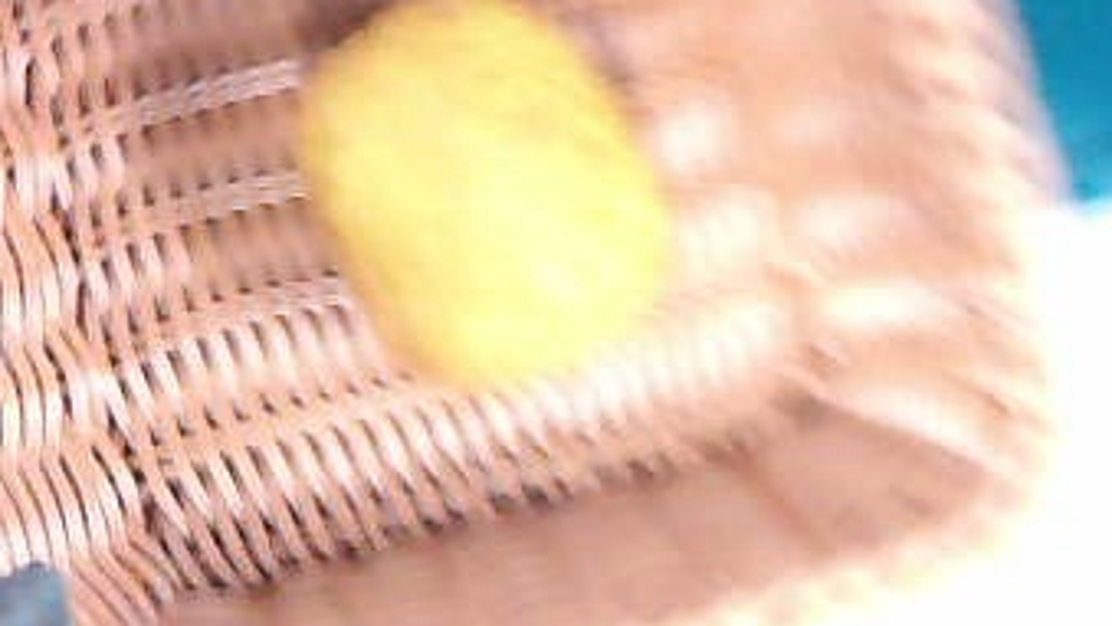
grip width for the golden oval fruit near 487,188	5.2 centimeters.
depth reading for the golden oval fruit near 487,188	23.7 centimeters.
